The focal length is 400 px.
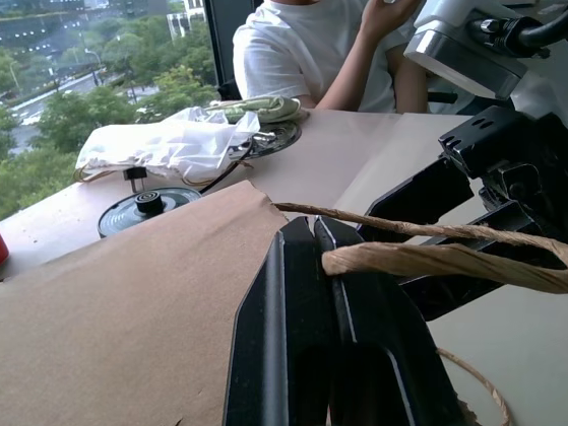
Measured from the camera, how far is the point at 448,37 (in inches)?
5.74

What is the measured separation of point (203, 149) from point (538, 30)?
495mm

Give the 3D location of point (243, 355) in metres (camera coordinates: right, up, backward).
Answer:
(-0.006, -0.021, -0.060)

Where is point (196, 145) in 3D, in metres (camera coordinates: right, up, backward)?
(-0.127, 0.098, -0.584)

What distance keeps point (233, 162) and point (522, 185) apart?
18.50 inches

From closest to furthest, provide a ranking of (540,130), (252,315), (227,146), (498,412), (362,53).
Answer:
(252,315)
(540,130)
(498,412)
(227,146)
(362,53)

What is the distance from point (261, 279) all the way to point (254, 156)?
1.861 feet

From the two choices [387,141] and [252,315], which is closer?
[252,315]

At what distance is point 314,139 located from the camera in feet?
2.21

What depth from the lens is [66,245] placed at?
45.0 centimetres

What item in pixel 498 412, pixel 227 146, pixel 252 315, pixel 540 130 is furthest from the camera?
pixel 227 146

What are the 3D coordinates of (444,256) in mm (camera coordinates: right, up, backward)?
(27, -7, -68)

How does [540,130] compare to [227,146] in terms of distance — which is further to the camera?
[227,146]

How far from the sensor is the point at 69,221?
501 mm

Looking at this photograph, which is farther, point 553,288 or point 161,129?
point 161,129

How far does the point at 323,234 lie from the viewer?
8.1 cm

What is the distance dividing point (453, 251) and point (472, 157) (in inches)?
3.86

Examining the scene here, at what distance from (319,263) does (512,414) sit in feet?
0.74

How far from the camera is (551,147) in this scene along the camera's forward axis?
14.6 cm

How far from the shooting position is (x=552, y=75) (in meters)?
0.14

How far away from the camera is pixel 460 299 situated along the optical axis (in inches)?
5.23

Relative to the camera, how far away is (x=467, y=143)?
0.15 m
